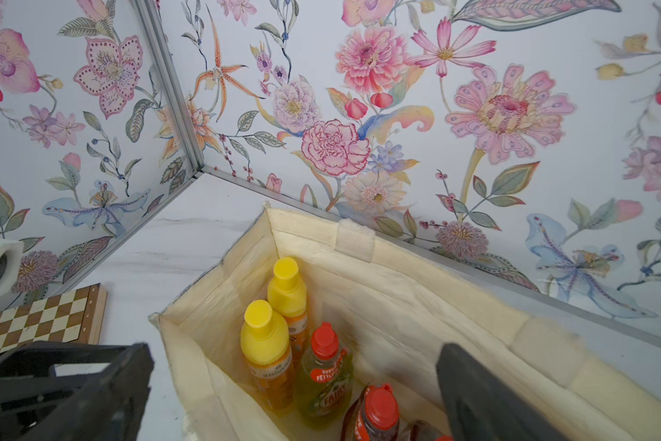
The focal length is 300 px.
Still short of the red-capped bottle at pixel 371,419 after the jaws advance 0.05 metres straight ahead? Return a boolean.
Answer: true
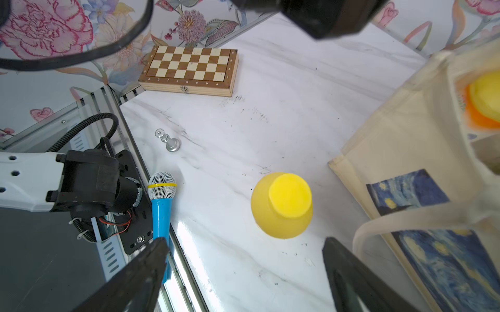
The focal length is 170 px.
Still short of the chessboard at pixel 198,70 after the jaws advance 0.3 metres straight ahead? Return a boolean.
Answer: true
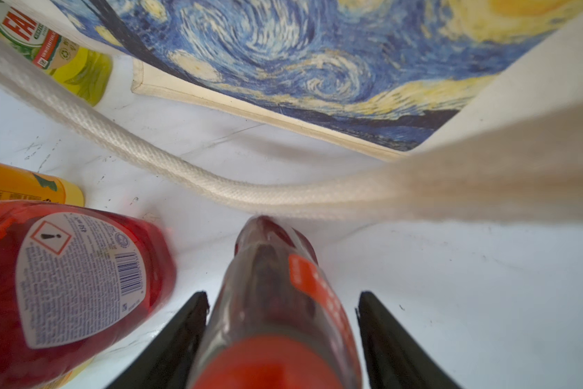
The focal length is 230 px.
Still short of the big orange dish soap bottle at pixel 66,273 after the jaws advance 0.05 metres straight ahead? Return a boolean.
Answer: false
